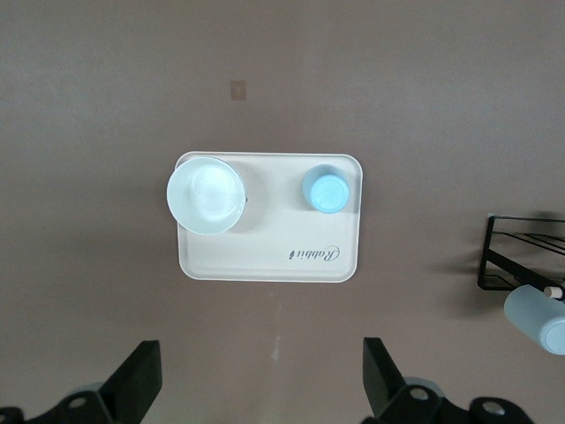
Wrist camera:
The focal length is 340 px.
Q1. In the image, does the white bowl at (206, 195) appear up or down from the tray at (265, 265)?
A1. up

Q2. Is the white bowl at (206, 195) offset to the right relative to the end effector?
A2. no

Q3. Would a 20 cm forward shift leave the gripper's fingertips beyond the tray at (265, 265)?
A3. no

